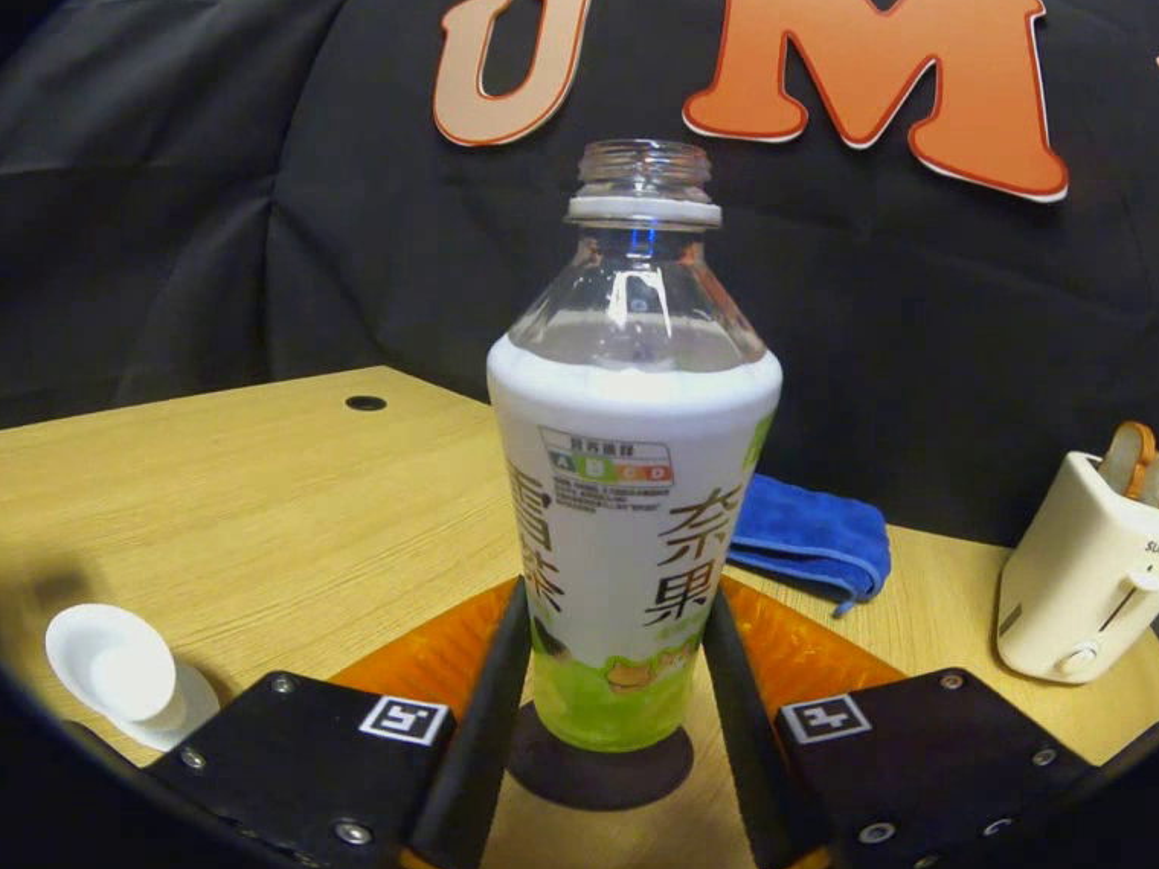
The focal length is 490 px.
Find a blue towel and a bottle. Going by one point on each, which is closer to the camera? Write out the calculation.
Blue towel: pixel (809, 535), depth ≈ 31.1 cm
Bottle: pixel (632, 368), depth ≈ 7.6 cm
Compare the depths: 7.6 < 31.1
Closer to the camera: bottle
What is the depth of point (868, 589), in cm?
27.4
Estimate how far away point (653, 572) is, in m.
0.087
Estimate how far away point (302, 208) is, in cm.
64.6
